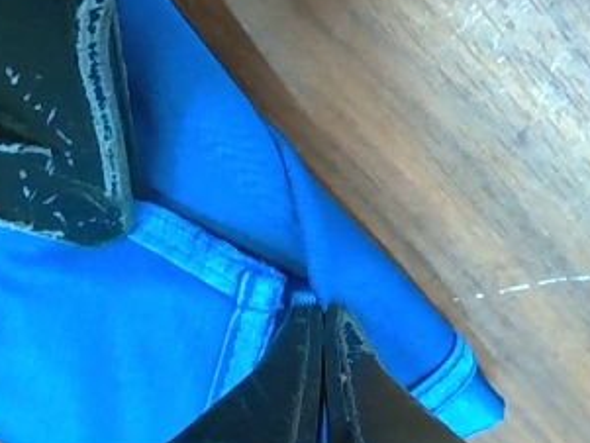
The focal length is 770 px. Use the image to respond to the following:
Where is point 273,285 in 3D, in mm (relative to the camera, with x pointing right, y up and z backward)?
(-4, -13, -158)

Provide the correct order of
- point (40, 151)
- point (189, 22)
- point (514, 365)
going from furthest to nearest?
point (514, 365)
point (189, 22)
point (40, 151)

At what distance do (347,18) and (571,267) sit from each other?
2.89 inches

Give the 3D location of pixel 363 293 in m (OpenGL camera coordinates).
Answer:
(0.014, -0.014, -0.155)

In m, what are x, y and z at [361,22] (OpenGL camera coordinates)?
(0.013, 0.040, -0.154)

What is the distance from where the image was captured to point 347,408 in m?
0.09

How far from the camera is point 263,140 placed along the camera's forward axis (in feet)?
0.51

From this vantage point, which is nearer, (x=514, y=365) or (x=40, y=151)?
(x=40, y=151)

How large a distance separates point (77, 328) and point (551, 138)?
0.11 meters

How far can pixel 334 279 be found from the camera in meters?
0.15

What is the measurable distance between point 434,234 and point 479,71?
0.119 ft

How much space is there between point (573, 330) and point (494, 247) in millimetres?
28

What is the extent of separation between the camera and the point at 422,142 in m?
0.16

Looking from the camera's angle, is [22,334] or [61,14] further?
[22,334]

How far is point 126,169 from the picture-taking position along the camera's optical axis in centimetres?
13.5

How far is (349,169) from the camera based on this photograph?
0.16 metres

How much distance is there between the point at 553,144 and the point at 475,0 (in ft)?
0.11

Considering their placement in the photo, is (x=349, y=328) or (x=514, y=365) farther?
(x=514, y=365)

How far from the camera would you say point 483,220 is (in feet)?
0.55

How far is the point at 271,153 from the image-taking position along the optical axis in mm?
155

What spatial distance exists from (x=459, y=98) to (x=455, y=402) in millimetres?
65

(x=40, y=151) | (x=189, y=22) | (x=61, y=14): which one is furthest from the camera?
(x=189, y=22)

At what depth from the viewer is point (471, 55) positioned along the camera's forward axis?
0.15m
